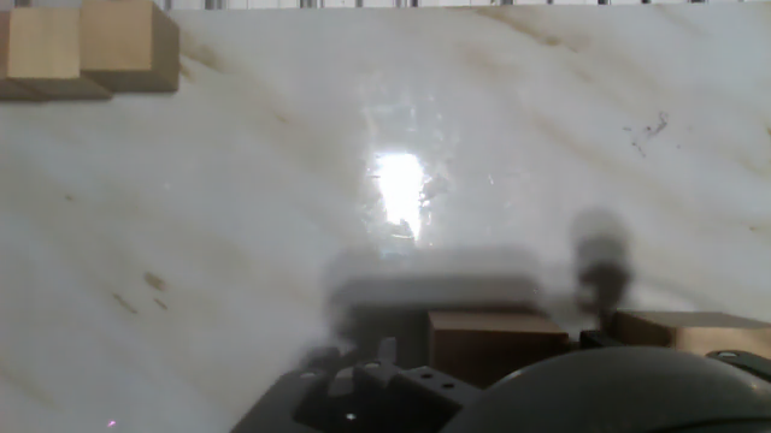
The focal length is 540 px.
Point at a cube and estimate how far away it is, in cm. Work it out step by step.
Position in the image: (129, 36)
Opposite edges: (82, 45), (178, 45)
Span in pixels = 178 - 82 = 96 px
Real span ≈ 4.0 cm
Distance from the camera = focal length · real span / span in pixels = 540 · 4.0 / 96 = 22.5 cm
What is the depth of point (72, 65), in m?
0.225
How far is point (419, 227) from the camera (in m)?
0.253
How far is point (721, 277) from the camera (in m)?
0.253
